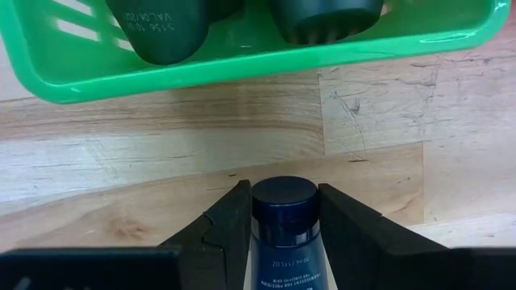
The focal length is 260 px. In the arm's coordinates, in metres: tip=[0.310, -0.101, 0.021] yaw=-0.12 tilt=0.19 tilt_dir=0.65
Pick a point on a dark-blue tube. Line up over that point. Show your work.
Dark-blue tube: pixel (284, 217)
Where the gripper would land: (284, 192)
Error right in the picture: about -0.002 m
Error up in the picture: about -0.006 m
Picture right, in the arm's axes = (cos(yaw), sin(yaw)) = (cos(-0.12), sin(-0.12)) = (0.993, -0.120)
Picture up, in the arm's axes = (-sin(yaw), cos(yaw)) = (0.120, 0.993)
Move = error right * picture right + error up * picture up = -0.002 * (0.993, -0.120) + (-0.006) * (0.120, 0.993) = (-0.003, -0.006) m
Goal = tip + move = (0.310, -0.101) + (-0.003, -0.006) = (0.307, -0.107) m
Distance to move = sqrt((-0.003)^2 + (-0.006)^2) = 0.007 m
Lined up to begin with (within 0.02 m)? 0.007 < 0.02, so yes
